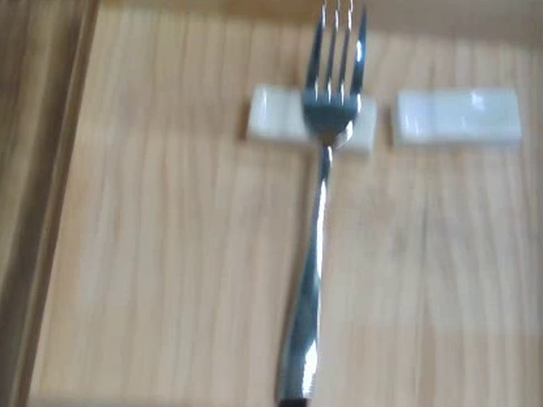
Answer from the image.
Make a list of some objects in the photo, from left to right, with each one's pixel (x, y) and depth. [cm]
white rectangular block: [276, 114], 45.7 cm
white rectangular block: [483, 115], 46.7 cm

